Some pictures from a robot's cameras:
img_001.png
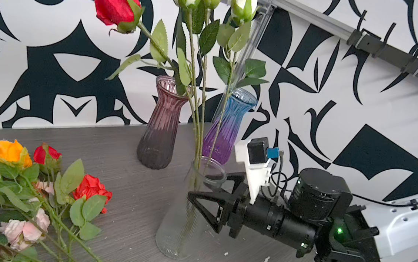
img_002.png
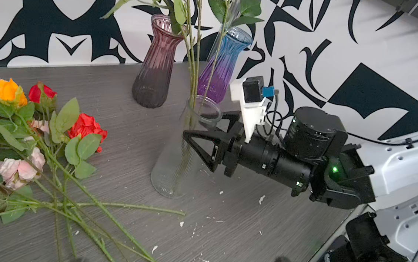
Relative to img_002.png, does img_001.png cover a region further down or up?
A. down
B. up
B.
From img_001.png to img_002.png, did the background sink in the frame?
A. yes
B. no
B.
